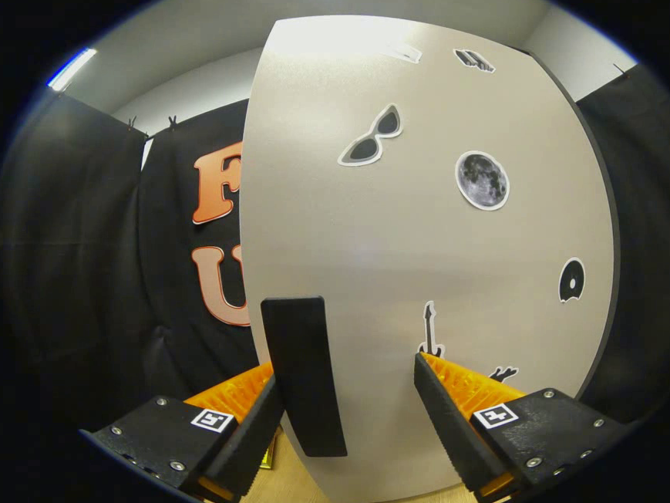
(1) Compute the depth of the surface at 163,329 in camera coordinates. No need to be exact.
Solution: Looks like 71 cm.
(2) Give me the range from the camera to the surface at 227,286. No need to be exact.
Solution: Looks like 72 cm.
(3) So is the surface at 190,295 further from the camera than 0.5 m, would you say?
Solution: yes
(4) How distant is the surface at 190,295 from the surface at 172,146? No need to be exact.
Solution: Best guess: 70 cm.
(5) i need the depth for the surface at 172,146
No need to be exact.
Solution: Roughly 81 cm from the viewpoint.
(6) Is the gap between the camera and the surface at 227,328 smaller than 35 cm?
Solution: no
